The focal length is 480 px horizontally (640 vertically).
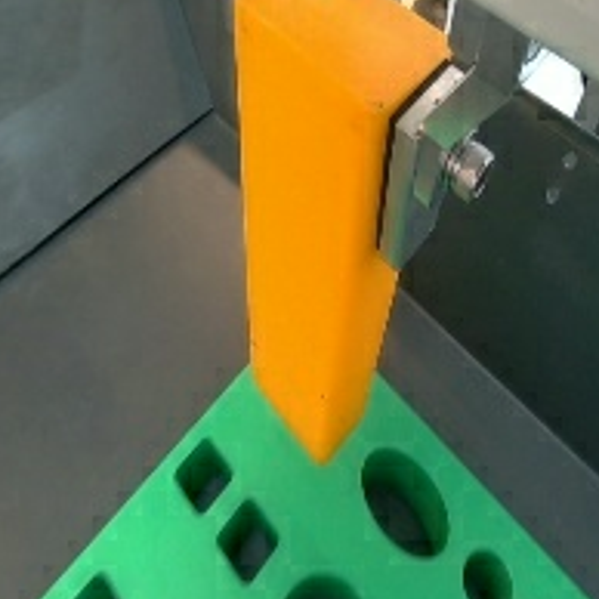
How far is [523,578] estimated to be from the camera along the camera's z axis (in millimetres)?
260

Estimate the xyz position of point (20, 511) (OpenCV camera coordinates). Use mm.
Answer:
(-185, 105, 325)

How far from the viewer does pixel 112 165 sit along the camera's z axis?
1.465ft

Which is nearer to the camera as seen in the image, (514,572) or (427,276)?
(514,572)

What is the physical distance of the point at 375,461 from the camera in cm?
30.2

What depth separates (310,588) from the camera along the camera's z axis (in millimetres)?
277

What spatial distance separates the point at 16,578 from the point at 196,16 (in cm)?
37.9

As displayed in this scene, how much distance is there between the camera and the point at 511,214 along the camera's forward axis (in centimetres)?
31.7

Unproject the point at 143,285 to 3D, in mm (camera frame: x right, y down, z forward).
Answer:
(-130, -9, 402)

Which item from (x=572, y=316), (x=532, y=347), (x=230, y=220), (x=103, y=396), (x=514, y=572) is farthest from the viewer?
(x=230, y=220)

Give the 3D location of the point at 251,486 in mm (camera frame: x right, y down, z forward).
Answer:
(-28, 81, 282)

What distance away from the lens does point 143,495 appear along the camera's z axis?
0.280m

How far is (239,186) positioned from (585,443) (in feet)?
1.049

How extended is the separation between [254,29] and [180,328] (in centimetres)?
28.4

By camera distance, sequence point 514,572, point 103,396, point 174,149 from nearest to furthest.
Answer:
point 514,572 → point 103,396 → point 174,149

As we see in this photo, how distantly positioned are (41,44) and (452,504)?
0.429 m

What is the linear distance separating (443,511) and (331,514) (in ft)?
0.214

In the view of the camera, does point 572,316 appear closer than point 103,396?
Yes

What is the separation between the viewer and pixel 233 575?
0.262m

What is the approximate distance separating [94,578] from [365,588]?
5.71 inches

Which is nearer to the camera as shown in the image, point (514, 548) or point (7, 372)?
point (514, 548)

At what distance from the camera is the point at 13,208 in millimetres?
409

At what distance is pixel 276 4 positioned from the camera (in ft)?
0.392
